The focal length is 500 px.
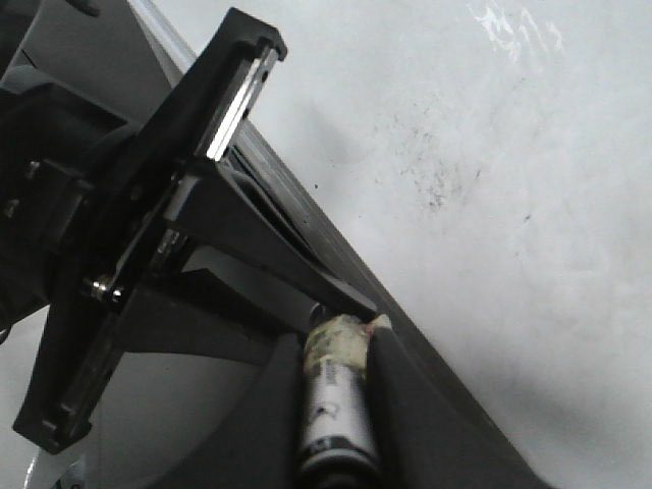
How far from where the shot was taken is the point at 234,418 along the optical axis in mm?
77

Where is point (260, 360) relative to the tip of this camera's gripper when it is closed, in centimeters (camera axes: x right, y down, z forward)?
(-2.2, 0.7, 3.6)

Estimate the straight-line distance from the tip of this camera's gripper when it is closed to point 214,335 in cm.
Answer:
5.0

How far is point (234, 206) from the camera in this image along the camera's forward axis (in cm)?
15.0

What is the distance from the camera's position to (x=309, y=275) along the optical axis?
0.15m

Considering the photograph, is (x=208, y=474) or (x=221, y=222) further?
(x=221, y=222)

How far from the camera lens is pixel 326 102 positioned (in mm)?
279

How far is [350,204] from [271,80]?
10.5cm

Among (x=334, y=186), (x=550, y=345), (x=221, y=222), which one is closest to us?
(x=221, y=222)

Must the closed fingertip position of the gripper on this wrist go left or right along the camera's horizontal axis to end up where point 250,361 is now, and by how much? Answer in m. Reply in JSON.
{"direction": "left", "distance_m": 0.025}

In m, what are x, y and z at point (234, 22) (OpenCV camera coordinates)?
(-0.031, -0.069, 0.164)

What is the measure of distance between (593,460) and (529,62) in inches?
6.01

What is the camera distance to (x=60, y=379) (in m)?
0.17

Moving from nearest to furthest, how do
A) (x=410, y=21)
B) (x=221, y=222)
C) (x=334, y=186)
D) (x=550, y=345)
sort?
(x=221, y=222), (x=550, y=345), (x=410, y=21), (x=334, y=186)

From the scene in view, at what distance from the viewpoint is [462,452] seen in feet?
0.21

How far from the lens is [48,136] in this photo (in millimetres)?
152

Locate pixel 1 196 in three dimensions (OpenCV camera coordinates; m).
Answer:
(-0.098, -0.011, 0.149)

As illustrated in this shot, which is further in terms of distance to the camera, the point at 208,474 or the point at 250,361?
the point at 250,361

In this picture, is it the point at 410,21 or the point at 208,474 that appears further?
the point at 410,21

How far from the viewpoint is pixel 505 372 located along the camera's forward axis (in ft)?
0.69

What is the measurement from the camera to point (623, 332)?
177 millimetres

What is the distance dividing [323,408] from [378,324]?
2.79 inches

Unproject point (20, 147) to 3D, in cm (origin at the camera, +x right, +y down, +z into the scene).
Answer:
(-9.2, -2.6, 15.0)

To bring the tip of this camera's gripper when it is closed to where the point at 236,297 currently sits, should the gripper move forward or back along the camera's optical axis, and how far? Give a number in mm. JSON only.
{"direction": "forward", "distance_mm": 60}

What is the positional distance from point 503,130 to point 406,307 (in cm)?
9.5

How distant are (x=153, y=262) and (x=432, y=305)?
130 mm

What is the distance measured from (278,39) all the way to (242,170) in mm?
180
